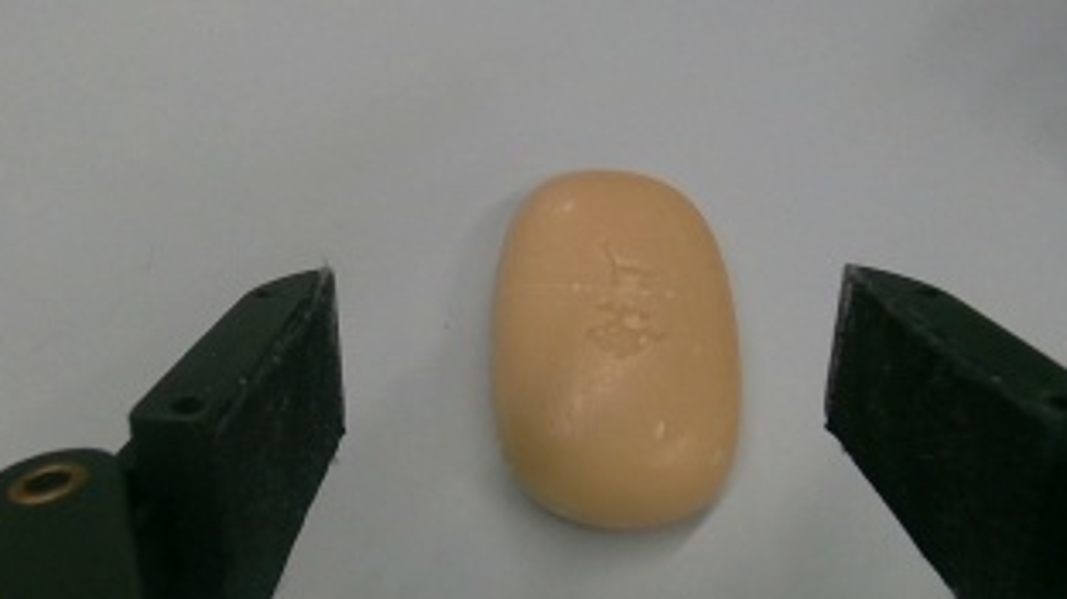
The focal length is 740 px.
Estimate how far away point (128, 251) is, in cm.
19.4
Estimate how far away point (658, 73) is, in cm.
24.3
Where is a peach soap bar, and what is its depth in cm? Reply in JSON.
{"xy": [617, 347], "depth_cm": 15.8}
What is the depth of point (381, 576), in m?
0.154
